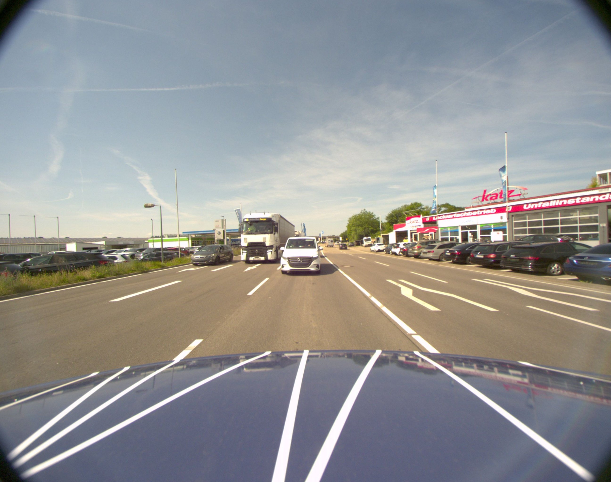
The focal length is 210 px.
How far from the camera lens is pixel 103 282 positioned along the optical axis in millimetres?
9422

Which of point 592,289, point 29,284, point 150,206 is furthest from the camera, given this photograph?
point 150,206

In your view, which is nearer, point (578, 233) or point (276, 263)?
point (276, 263)

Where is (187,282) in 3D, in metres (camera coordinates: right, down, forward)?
(-5.15, 1.67, 9.23)

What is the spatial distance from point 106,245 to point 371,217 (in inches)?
2820

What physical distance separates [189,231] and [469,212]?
61.5 meters

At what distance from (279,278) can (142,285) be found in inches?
224

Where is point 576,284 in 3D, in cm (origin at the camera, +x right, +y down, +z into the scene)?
(954, 144, 757)

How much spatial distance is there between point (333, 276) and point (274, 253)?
22.5ft

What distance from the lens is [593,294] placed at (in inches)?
261

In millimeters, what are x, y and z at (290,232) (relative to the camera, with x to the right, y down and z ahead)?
(-1962, -1258, 25588)

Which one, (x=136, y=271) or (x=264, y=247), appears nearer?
(x=136, y=271)

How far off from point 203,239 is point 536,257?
7061cm

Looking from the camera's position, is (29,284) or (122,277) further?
(122,277)

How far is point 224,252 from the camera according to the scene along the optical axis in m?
16.4

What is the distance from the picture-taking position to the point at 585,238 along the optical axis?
58.4ft

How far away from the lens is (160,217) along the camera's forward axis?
14149mm

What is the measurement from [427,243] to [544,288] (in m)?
14.3

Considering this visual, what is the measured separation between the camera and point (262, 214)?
52.6ft

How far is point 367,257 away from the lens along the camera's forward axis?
21.5 m

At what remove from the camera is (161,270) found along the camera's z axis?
13153 millimetres

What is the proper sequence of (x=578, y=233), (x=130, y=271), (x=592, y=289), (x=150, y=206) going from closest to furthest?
(x=592, y=289) → (x=130, y=271) → (x=150, y=206) → (x=578, y=233)

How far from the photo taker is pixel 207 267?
14.7 m
